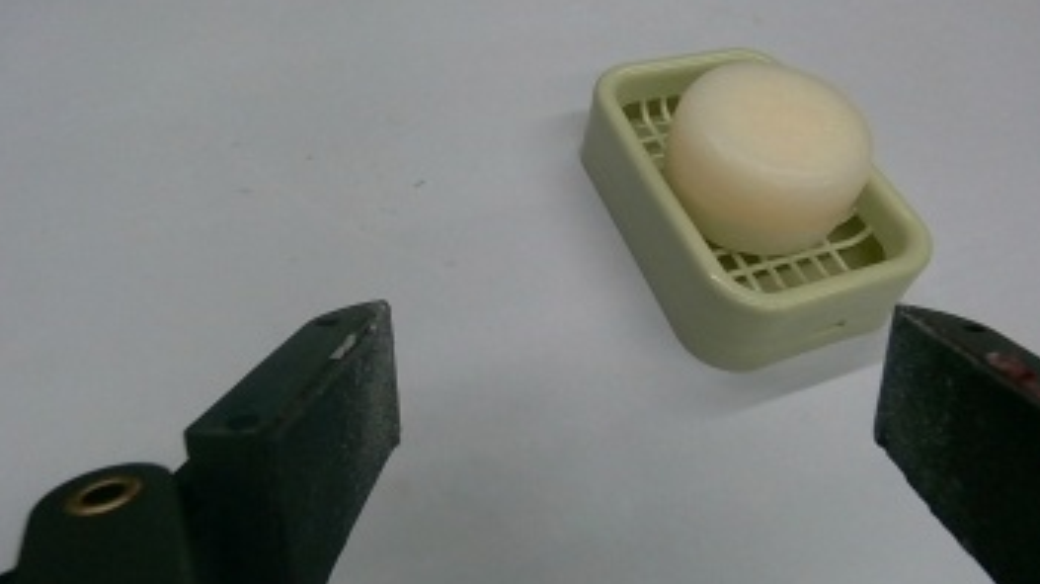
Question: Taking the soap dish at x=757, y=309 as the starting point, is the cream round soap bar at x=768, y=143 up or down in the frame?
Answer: up

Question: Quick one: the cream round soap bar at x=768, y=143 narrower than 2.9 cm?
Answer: No.

